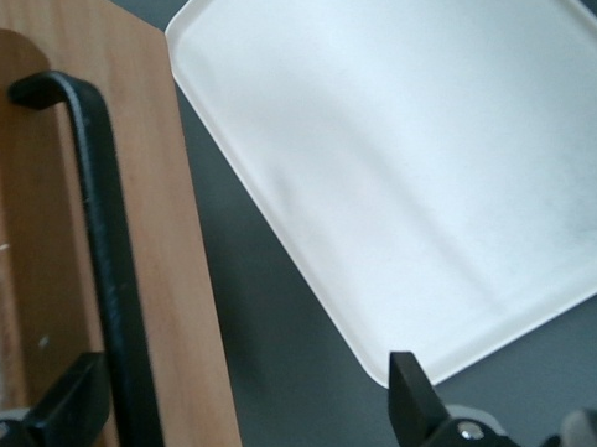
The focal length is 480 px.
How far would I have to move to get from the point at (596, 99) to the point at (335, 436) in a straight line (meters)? Just about 0.309 m.
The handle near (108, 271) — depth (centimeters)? It's 14.3 cm away.
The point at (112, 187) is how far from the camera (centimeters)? The depth is 14.9 cm.
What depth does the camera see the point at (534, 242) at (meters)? Roughly 0.330 m from the viewpoint.
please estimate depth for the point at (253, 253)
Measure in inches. Maybe 16.2 in.
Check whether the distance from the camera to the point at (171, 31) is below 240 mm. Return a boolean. false
